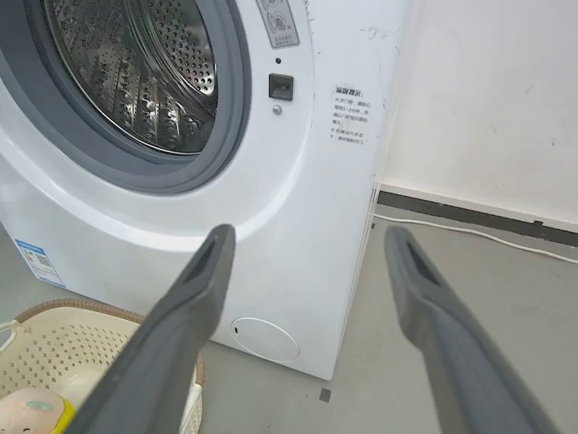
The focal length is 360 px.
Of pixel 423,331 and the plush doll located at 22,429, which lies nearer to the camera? pixel 423,331
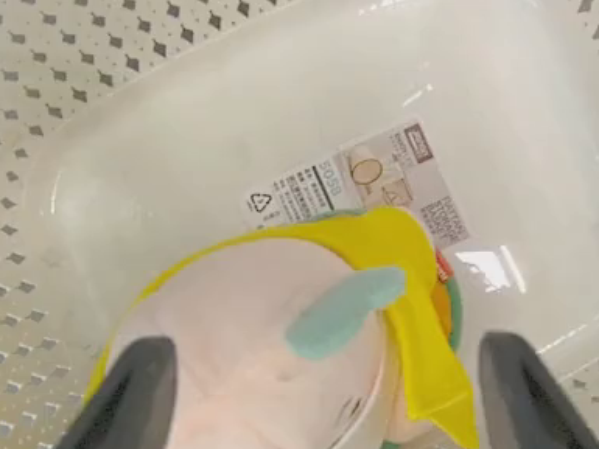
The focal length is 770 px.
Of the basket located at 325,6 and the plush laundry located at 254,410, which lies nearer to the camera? plush laundry
